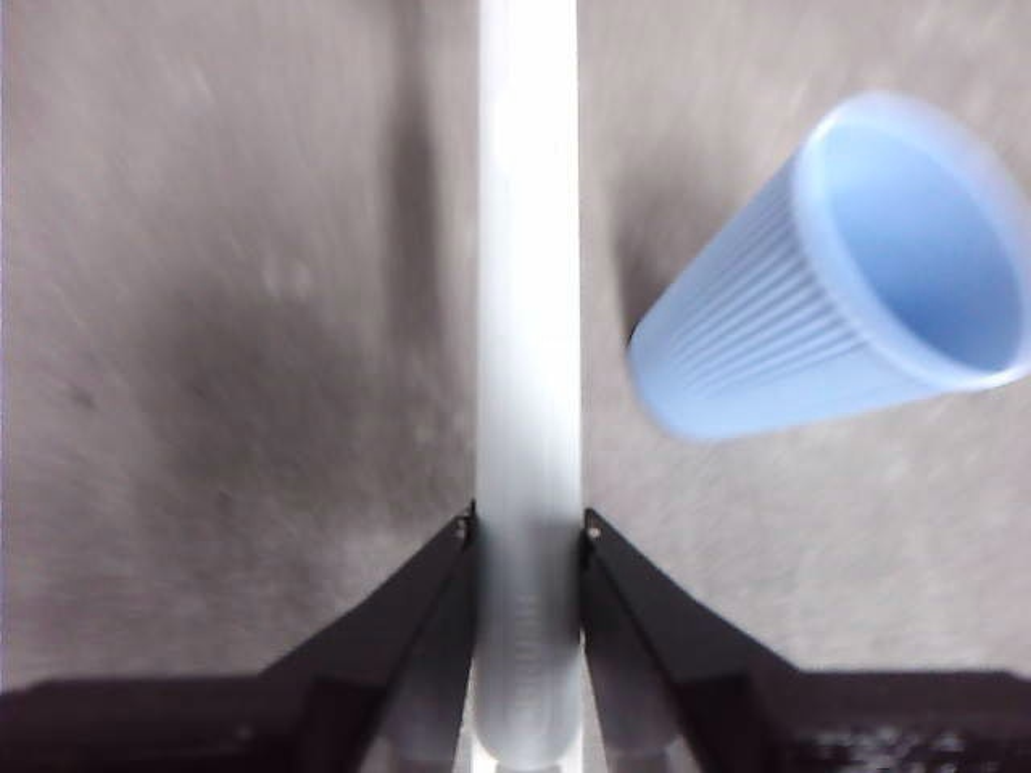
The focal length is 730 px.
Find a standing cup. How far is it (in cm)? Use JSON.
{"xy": [840, 300], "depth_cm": 17.2}
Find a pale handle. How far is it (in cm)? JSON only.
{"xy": [529, 322], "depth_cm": 11.8}
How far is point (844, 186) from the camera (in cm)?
22.3
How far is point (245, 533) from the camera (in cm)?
20.4
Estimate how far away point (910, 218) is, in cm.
22.4
